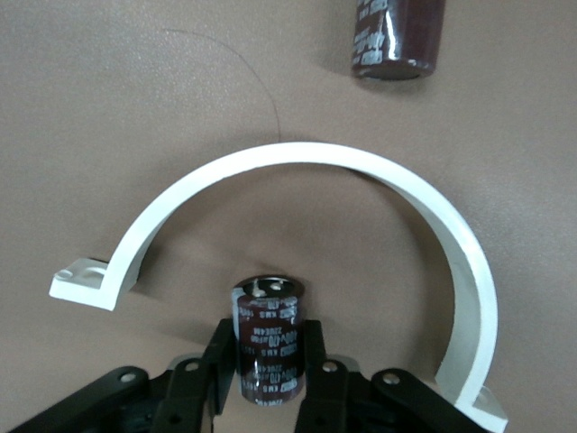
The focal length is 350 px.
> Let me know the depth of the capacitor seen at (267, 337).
13.6 centimeters
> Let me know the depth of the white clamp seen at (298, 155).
12.8 centimeters
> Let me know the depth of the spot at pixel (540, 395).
17.8 centimeters
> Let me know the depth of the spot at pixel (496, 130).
14.8 centimeters
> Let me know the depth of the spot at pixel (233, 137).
14.5 centimeters
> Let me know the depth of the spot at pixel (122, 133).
14.3 centimeters
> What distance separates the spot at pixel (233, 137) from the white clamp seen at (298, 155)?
3.3 centimeters
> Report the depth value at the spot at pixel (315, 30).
13.7 centimeters
